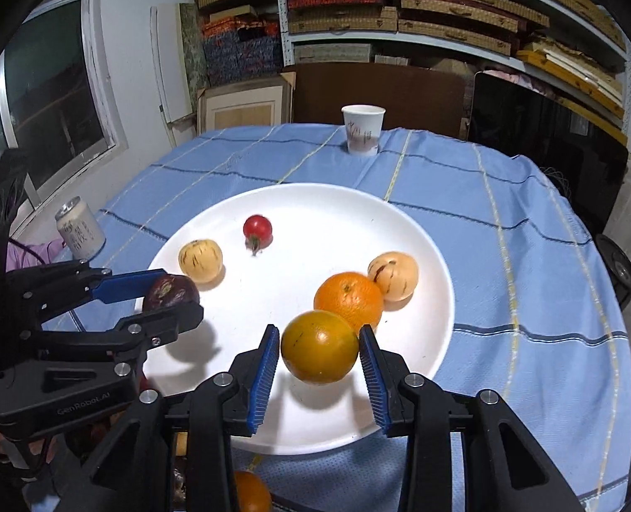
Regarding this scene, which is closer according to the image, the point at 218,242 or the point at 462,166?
the point at 218,242

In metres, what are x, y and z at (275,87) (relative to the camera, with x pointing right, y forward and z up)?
(-0.210, 1.102, 0.870)

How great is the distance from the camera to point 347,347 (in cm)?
10.6

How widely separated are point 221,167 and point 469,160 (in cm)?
47.1

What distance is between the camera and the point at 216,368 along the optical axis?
16.5cm

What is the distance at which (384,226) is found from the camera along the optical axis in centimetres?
24.1

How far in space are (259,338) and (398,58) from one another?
1.312 metres

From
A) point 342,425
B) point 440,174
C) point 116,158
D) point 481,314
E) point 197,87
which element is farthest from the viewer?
point 197,87

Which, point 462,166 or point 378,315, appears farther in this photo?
point 462,166

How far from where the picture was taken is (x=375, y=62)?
3.056 ft

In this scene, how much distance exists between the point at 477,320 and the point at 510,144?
1123 millimetres

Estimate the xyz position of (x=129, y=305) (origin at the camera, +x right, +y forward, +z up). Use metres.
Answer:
(-0.201, 0.219, -0.051)

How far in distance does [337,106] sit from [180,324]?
125.5 centimetres

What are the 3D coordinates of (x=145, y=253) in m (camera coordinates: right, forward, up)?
(-0.217, 0.276, 0.005)

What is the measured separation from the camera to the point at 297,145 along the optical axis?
1.550 ft

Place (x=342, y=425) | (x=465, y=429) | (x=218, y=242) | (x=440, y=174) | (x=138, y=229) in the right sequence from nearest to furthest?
(x=465, y=429), (x=342, y=425), (x=218, y=242), (x=138, y=229), (x=440, y=174)

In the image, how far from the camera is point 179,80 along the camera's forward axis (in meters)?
1.117

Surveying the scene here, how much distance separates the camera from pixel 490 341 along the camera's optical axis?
0.163m

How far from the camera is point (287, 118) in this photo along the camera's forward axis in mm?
1169

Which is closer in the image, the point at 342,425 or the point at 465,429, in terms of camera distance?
the point at 465,429

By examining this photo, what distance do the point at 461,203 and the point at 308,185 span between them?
0.691ft

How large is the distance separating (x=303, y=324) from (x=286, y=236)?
0.158 meters

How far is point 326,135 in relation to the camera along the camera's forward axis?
50.5 cm
